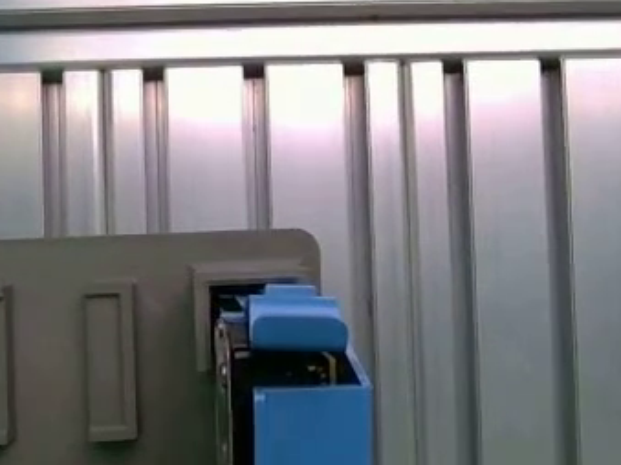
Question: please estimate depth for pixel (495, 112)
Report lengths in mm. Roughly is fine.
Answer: about 296 mm

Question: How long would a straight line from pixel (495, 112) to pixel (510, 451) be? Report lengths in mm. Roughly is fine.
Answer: about 134 mm

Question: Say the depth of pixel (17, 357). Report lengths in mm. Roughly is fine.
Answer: about 260 mm

